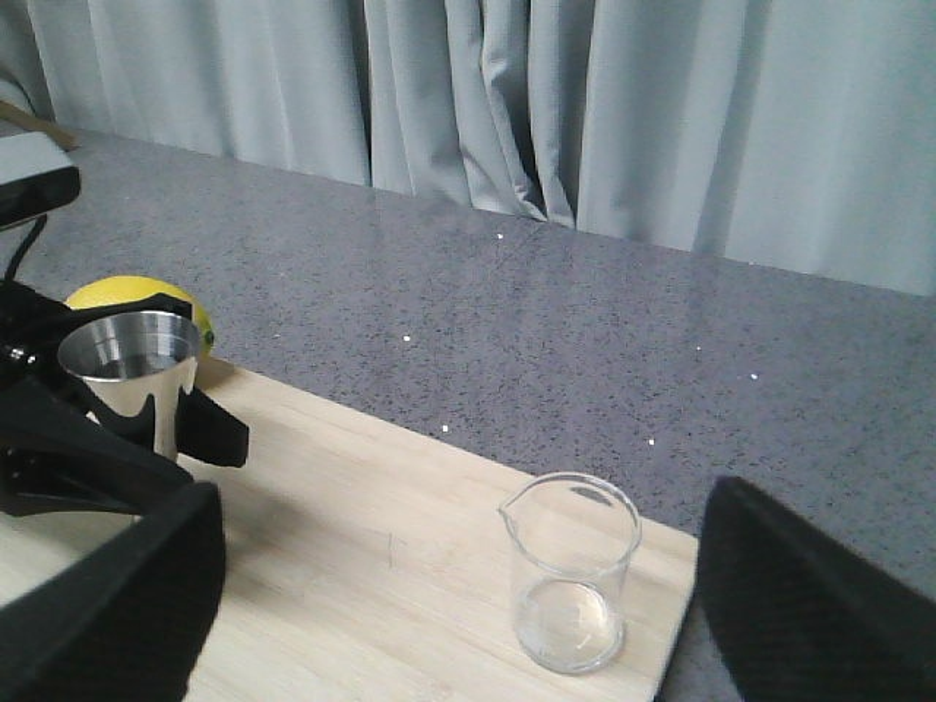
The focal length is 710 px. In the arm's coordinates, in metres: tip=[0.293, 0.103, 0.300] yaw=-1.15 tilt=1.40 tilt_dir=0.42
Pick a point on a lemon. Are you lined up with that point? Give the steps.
Lemon: pixel (119, 288)
Where the gripper would land if lowered straight down: below the image
Error right in the image ≈ -0.198 m
Error up in the image ≈ 0.282 m
Image right, in the arm's axes = (cos(yaw), sin(yaw)) = (cos(-1.15), sin(-1.15)) = (0.408, -0.913)
Image up, in the arm's axes = (-sin(yaw), cos(yaw)) = (0.913, 0.408)
Move = error right × image right + error up × image up = -0.198 × (0.408, -0.913) + 0.282 × (0.913, 0.408) = (0.177, 0.296) m
New position = tip + move = (0.293, 0.103) + (0.177, 0.296) = (0.470, 0.399) m
Length of the move = √(0.177² + 0.296²) = 0.345 m
Lined up (within 0.02 m)? 0.345 ≥ 0.02, so no
